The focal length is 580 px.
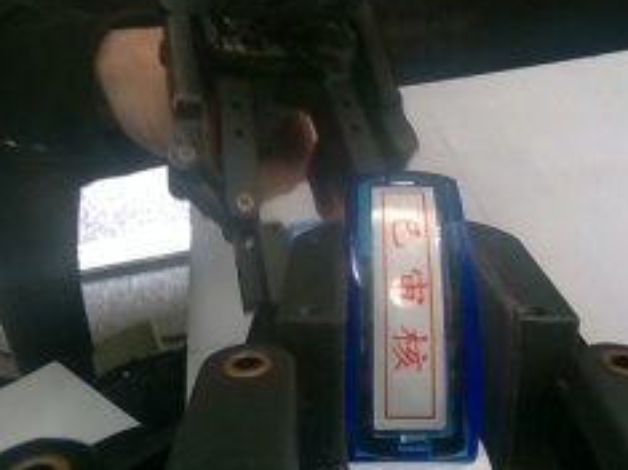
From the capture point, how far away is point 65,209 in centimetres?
44.7

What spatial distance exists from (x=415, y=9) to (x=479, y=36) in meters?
0.143

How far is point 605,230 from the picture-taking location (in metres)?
0.361

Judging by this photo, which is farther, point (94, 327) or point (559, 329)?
point (94, 327)

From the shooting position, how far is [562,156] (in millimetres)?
421

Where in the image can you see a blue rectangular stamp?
[407, 321]

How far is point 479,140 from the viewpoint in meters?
0.446

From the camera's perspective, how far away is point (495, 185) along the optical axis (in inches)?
15.94

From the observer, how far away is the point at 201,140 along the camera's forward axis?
0.175 meters

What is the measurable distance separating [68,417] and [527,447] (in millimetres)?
343

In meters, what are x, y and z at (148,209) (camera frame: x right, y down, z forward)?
(-0.426, -0.065, 1.535)

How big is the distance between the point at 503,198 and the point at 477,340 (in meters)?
0.335

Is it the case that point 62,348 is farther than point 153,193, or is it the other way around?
point 153,193

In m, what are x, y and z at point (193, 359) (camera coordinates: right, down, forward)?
(-0.067, 0.070, 0.329)

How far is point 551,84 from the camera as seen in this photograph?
49.2 centimetres

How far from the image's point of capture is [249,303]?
6.54 inches

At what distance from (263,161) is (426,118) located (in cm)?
29.7

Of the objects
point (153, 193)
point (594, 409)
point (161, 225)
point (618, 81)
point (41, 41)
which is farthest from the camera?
point (153, 193)
